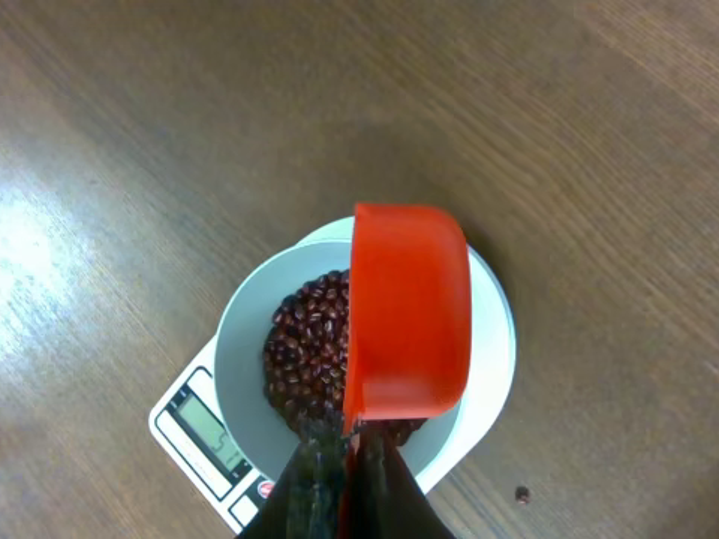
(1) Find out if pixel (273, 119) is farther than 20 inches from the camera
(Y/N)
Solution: N
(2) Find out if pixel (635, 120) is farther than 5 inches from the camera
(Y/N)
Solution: Y
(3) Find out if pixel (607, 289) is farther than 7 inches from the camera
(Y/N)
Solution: Y
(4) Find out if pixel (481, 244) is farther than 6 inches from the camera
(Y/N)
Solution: Y
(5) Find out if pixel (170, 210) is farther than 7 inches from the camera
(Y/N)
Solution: Y
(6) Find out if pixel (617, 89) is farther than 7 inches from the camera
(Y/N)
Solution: Y
